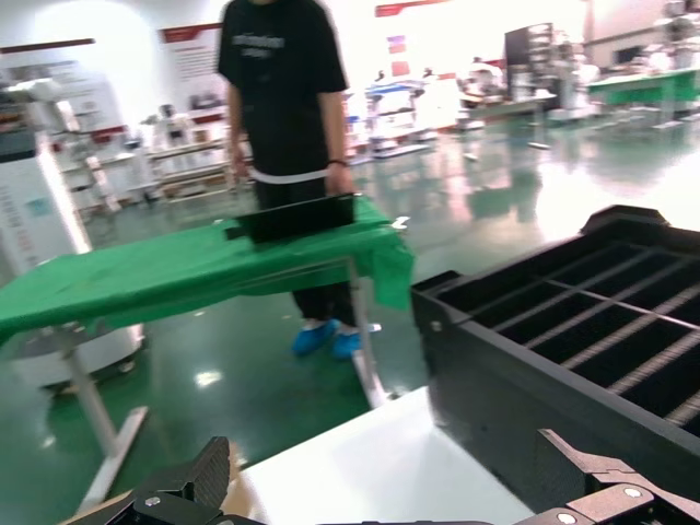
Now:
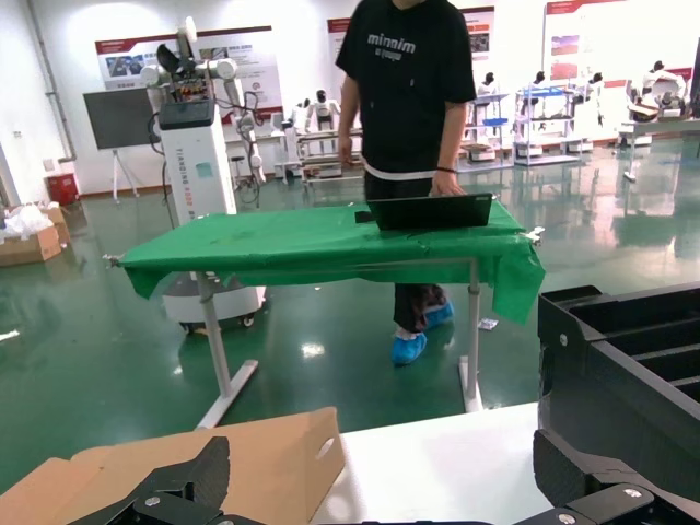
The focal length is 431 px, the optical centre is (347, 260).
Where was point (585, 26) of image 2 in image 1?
[410, 26]
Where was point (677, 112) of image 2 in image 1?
[497, 97]
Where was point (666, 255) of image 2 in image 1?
[511, 222]
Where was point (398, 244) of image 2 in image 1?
[273, 255]
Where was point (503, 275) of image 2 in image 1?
[379, 266]
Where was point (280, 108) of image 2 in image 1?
[121, 128]
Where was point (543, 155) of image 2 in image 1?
[396, 147]
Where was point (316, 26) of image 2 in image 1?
[149, 37]
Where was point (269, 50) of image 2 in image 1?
[97, 66]
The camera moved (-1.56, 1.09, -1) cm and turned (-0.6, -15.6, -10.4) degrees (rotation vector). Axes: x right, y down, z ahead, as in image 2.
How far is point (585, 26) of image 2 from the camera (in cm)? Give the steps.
In image 1: (410, 26)
Lens distortion: small
Corrected for the turn = (410, 26) rotated by (0.6, 15.6, 10.4) degrees = (586, 25)
Disparity in x = 586 - 585 = 1 px, too small to triangulate
Depth by eye: about 582.1 cm
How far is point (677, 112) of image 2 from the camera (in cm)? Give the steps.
In image 1: (497, 97)
Lens distortion: small
Corrected for the turn = (497, 97) rotated by (0.6, 15.6, 10.4) degrees = (681, 112)
Disparity in x = 681 - 677 = 4 px, too small to triangulate
Depth by eye: about 559.7 cm
